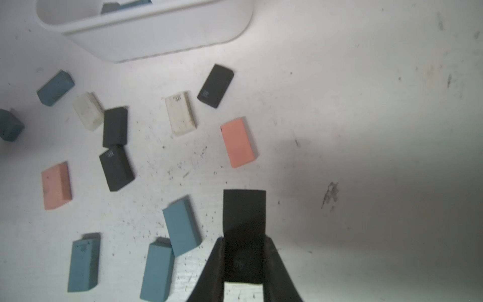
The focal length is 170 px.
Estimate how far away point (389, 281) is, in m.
0.141
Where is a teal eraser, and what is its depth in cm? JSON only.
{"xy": [86, 248], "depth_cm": 17.7}
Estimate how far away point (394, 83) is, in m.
0.173
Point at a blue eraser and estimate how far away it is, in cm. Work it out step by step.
Location: (160, 261)
Edges: (144, 270), (171, 274)
Size in pixels = √((171 - 144)² + (274 - 270)²) = 27 px
True size ≈ 2.6 cm
Depth = focal length × true size / size in pixels = 170 × 2.6 / 27 = 16.4 cm
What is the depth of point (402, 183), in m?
0.154
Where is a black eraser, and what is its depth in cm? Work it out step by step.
Location: (220, 77)
Edges: (206, 103), (225, 67)
Size in pixels = √((225 - 206)² + (103 - 67)²) = 41 px
True size ≈ 4.6 cm
Depth = focal length × true size / size in pixels = 170 × 4.6 / 41 = 19.1 cm
